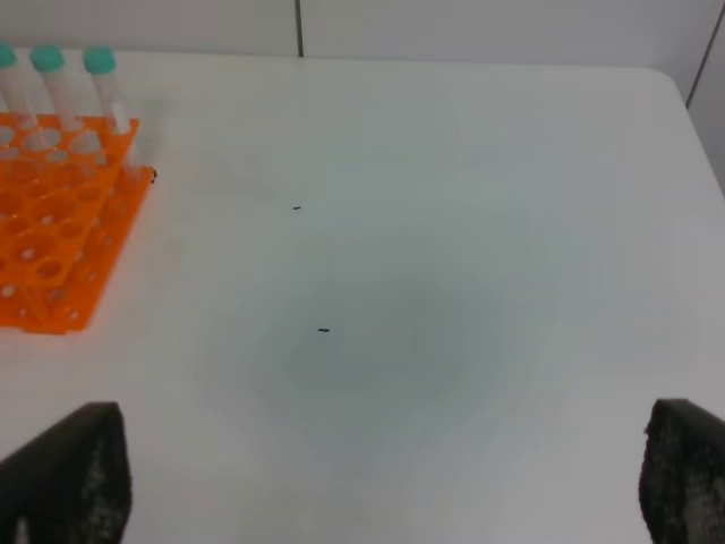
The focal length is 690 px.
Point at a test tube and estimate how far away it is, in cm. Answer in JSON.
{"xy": [47, 57], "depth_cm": 46.5}
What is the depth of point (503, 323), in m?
0.47
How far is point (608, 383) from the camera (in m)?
0.44
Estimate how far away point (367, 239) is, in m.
0.52
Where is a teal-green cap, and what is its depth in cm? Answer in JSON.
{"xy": [99, 61], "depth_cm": 47.3}
